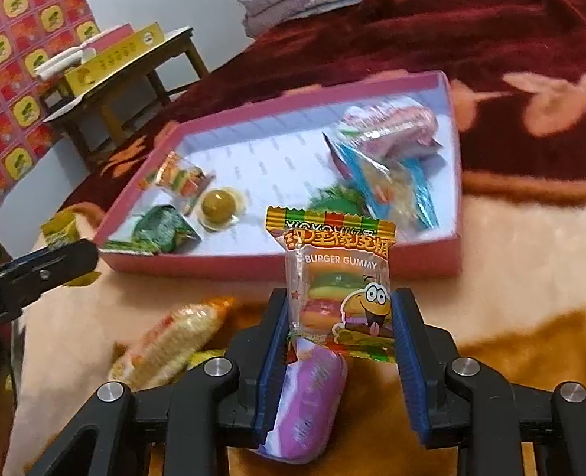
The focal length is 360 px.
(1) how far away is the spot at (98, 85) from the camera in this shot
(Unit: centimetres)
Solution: 103
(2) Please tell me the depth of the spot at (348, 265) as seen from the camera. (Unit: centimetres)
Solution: 12
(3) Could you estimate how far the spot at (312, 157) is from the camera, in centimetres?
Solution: 29
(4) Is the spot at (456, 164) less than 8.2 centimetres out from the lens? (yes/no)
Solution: no
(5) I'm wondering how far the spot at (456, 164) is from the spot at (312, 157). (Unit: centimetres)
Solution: 13
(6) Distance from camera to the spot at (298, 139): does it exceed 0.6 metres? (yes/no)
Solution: no
